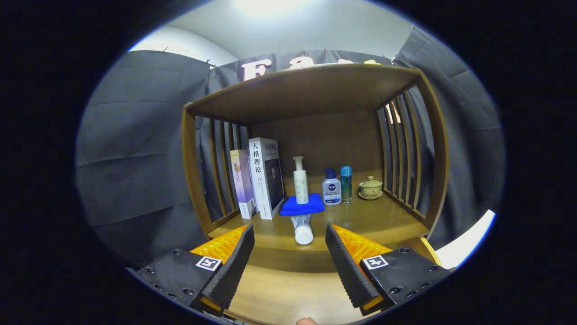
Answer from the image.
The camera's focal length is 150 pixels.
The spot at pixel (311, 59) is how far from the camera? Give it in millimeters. I'd estimate 957 mm.
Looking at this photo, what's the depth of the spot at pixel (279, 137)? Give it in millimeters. That's 593 mm.
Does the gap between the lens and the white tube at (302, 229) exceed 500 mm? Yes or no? No
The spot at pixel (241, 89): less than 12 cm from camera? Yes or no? No
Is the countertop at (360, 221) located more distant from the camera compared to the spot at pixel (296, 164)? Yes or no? No
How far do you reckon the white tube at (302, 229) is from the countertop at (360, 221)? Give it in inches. Somewhere around 6.5 in.
